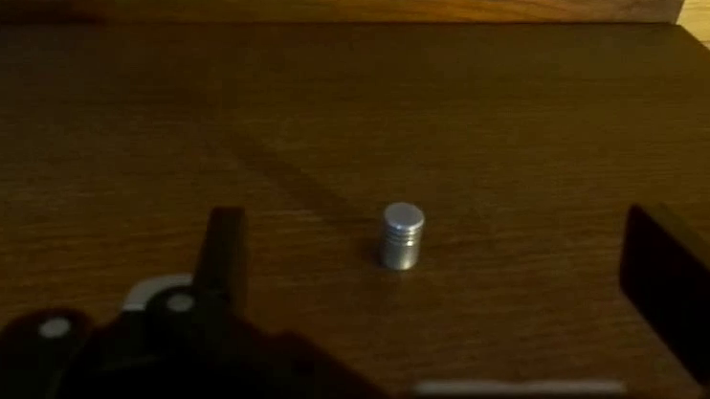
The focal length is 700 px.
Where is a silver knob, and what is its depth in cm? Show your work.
Pixel: (402, 215)
Edges: (398, 270), (405, 203)
Size in the image = √((405 − 398)² + (270 − 203)²) = 67 px
True size ≈ 2.0 cm
Depth = focal length × true size ÷ size in the image = 700 × 2.0 ÷ 67 = 20.9 cm
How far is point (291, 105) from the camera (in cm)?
28.3
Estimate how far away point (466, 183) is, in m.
0.243
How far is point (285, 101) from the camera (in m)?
0.284
